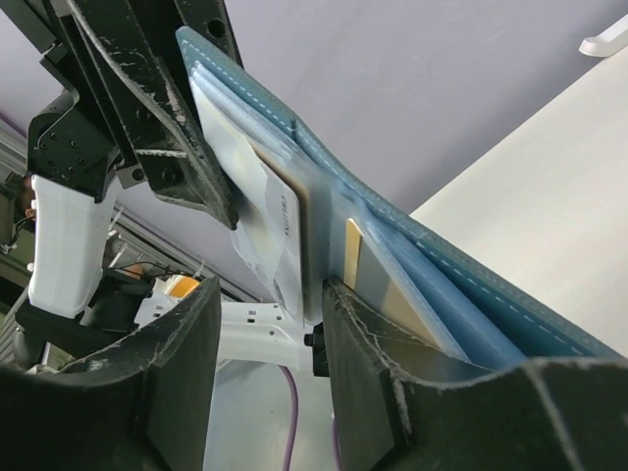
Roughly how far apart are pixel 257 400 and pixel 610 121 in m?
0.632

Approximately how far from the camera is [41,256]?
359 millimetres

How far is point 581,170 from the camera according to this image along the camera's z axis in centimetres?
50.5

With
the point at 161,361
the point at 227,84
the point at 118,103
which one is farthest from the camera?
the point at 118,103

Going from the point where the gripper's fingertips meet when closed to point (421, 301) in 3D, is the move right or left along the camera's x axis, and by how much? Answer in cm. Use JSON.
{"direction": "right", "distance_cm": 4.3}

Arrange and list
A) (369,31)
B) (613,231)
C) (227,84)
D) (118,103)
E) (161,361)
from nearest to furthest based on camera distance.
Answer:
1. (161,361)
2. (227,84)
3. (118,103)
4. (613,231)
5. (369,31)

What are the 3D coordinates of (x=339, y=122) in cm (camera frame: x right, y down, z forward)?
(3.6, -17.1, 64.9)

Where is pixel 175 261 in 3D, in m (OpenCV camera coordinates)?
(-0.257, 0.048, 0.763)

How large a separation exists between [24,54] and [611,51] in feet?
2.560

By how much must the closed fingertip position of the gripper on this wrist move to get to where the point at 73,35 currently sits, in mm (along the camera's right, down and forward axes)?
(-93, -107, 33)

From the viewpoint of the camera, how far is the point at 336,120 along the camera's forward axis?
0.647 metres

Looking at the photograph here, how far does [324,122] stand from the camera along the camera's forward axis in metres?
0.647

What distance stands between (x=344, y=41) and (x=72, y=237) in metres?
0.435

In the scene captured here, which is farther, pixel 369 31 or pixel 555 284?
pixel 369 31

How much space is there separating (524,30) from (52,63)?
58.2 centimetres

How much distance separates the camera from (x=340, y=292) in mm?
125

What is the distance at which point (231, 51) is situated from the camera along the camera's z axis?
0.565ft

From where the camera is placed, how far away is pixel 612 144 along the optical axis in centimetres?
49.5

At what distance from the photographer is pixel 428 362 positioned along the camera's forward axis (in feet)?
0.258

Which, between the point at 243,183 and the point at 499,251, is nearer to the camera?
the point at 243,183

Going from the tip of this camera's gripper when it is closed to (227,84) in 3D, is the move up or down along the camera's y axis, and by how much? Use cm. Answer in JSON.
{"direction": "up", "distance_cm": 6.2}

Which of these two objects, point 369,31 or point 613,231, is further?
point 369,31

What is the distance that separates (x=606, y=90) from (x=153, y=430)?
649mm

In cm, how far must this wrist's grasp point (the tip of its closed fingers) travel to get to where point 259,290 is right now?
68.8

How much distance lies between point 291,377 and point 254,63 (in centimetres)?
48.2

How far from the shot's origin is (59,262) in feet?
1.195

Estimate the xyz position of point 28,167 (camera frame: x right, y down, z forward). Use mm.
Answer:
(-205, -49, 286)
